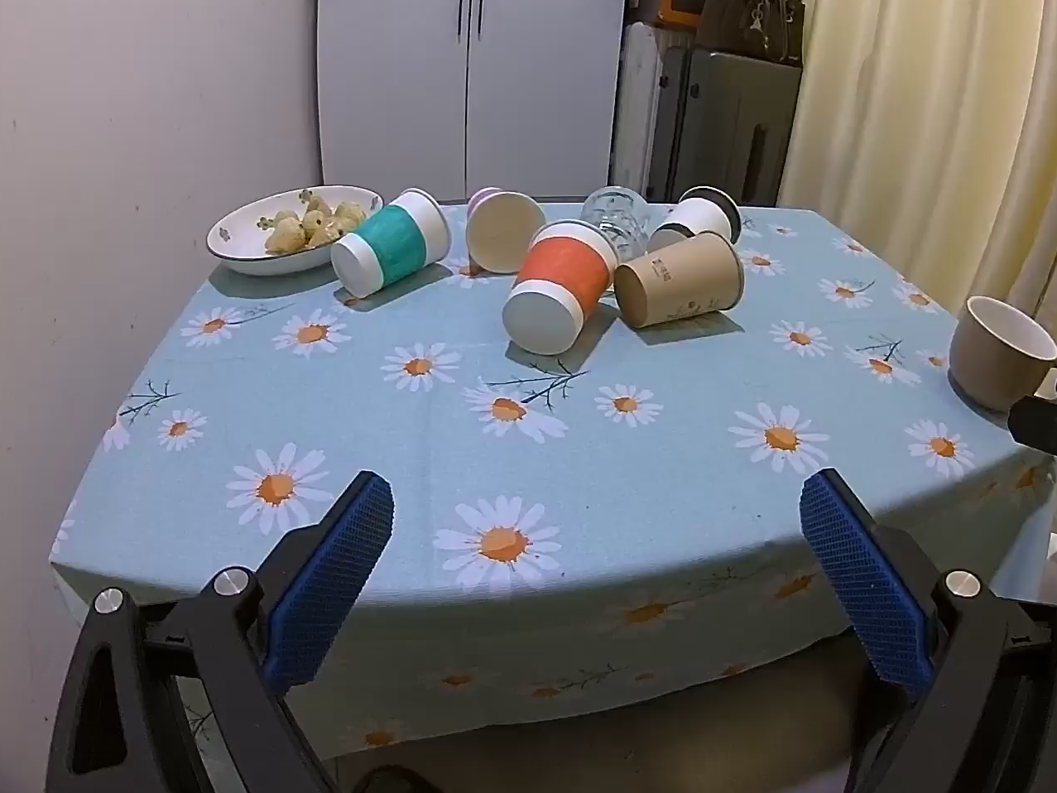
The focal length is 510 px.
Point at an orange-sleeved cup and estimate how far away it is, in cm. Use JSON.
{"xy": [557, 288], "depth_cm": 33.8}
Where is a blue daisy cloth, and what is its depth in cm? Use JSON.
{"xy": [680, 458], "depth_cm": 29.0}
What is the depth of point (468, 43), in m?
1.397
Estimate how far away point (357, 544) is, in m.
0.086
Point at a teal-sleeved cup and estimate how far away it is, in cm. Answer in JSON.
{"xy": [391, 243], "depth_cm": 39.3}
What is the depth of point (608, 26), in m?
1.468
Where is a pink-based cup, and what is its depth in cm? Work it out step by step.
Pixel: (503, 230)
Edge pixels: (497, 274), (509, 191)
Size in pixels = sqrt((509 - 497)^2 + (274 - 191)^2) = 84 px
Actual size ≈ 7.6 cm
Depth = focal length * actual size / size in pixels = 510 * 7.6 / 84 = 46.1 cm
